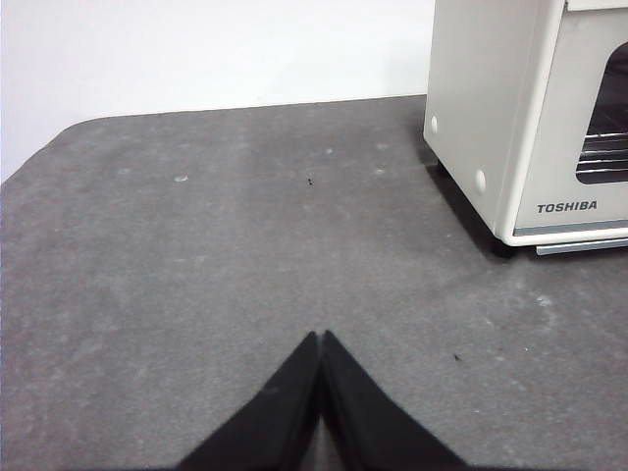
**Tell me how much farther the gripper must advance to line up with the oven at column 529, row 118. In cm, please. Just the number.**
16.9

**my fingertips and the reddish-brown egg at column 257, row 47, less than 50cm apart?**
Reddish-brown egg not found.

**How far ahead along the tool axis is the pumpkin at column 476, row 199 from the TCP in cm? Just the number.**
Not in view.

